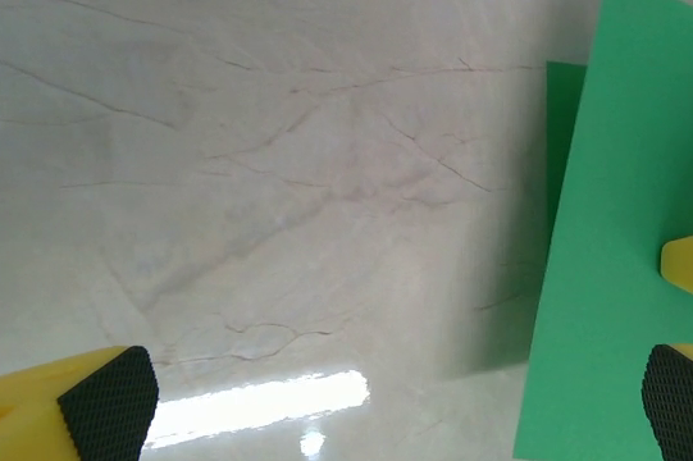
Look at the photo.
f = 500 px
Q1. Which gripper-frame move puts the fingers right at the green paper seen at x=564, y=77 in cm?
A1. The green paper seen at x=564, y=77 is 7.9 cm to the right, 1.3 cm up and 16.4 cm forward.

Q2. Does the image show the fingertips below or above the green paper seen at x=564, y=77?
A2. The fingertips appear below the green paper seen at x=564, y=77 in the image.

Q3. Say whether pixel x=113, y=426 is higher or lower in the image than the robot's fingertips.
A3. In the image, pixel x=113, y=426 appears lower than the robot's fingertips.

